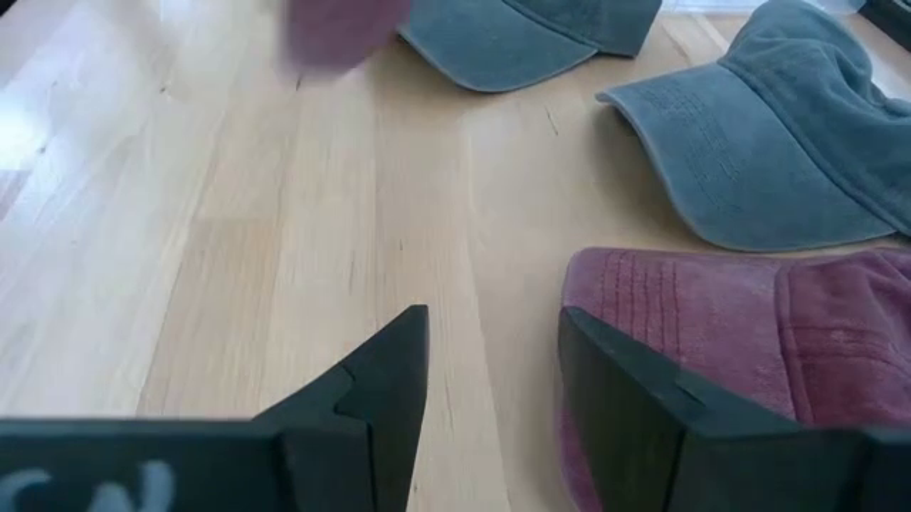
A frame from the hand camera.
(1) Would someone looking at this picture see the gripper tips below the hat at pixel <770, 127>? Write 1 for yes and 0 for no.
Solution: 1
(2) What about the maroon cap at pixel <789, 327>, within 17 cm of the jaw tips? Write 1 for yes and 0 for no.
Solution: 1
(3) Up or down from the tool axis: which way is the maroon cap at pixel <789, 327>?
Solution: down
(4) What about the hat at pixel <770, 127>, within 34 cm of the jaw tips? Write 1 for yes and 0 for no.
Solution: 1
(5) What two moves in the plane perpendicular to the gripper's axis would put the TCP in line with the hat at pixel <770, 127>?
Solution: right by 15.2 cm, up by 3.6 cm
